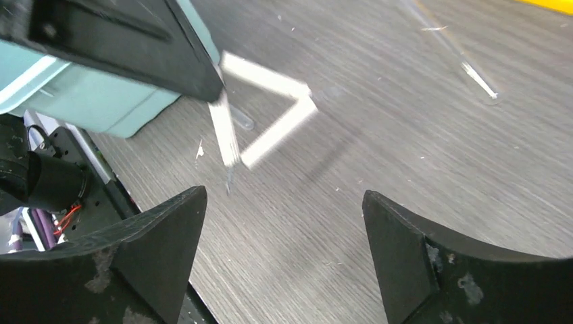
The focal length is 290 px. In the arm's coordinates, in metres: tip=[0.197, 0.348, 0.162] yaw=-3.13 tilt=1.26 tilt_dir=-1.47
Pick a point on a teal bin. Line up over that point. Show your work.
Teal bin: at (108, 104)
Spot straight below the gripper: (327, 232)
Gap right in the picture ≈ -0.214 m
Gap up in the picture ≈ 0.128 m
Picture right, in the arm's axes = (cos(yaw), sin(yaw)) = (cos(-3.13), sin(-3.13)) = (-1.000, -0.012)
Picture up, in the arm's axes = (-sin(yaw), cos(yaw)) = (0.012, -1.000)
Move = gap right × picture right + gap up × picture up = -0.214 × (-1.000, -0.012) + 0.128 × (0.012, -1.000) = (0.216, -0.125) m
Target = tip + move = (0.197, 0.348) + (0.216, -0.125) = (0.413, 0.223) m
Distance to move = √(0.216² + (-0.125)²) = 0.250 m
Lined up to begin with (within 0.02 m)? 0.250 ≥ 0.02, so no
